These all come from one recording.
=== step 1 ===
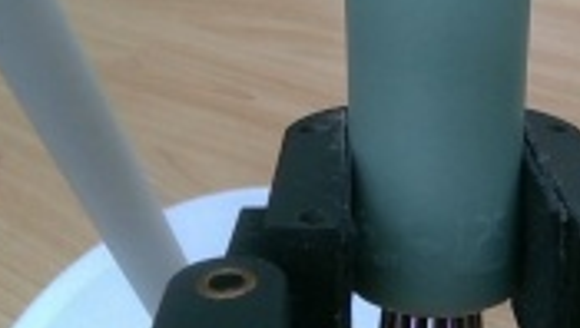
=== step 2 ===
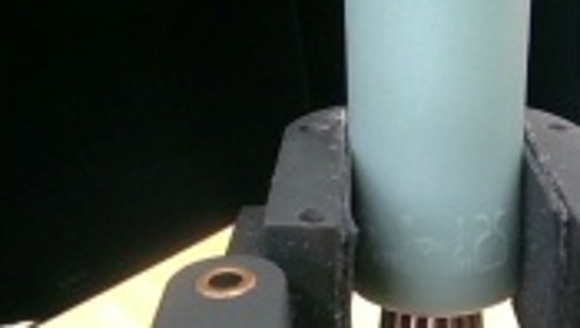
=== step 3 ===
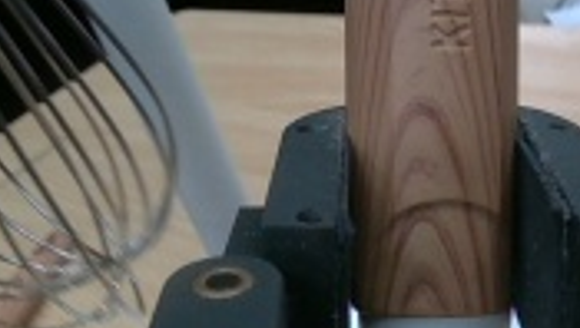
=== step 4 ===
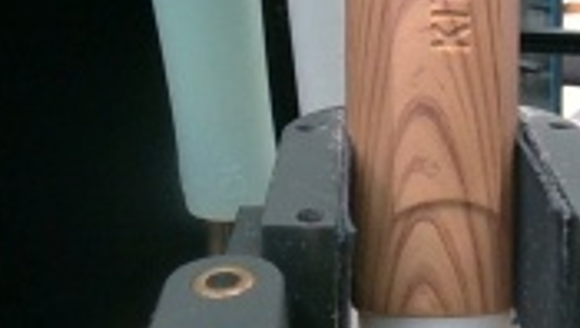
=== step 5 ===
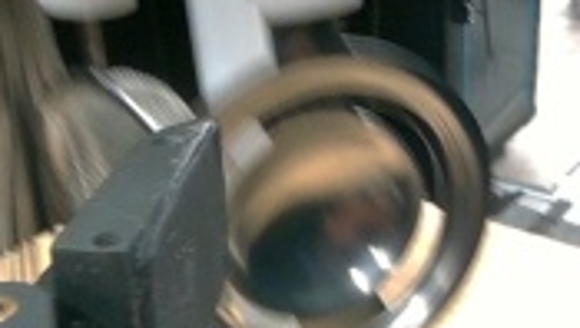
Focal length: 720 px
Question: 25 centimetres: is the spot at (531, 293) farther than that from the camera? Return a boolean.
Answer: true

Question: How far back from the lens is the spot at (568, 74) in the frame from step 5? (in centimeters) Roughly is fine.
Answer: 269 centimetres

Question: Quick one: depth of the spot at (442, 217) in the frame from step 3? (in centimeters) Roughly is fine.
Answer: 9 centimetres

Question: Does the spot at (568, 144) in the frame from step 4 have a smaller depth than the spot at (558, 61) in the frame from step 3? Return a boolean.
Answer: true

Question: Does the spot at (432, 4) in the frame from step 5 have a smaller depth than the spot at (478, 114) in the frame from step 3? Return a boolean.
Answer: false

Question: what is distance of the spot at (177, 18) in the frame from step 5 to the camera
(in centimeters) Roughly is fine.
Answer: 153 centimetres

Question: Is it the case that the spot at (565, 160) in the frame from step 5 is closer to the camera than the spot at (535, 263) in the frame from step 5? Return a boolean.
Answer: false

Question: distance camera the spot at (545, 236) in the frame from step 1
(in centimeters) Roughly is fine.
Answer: 8 centimetres

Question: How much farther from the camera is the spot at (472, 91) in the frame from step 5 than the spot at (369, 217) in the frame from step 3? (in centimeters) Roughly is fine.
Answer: 191 centimetres

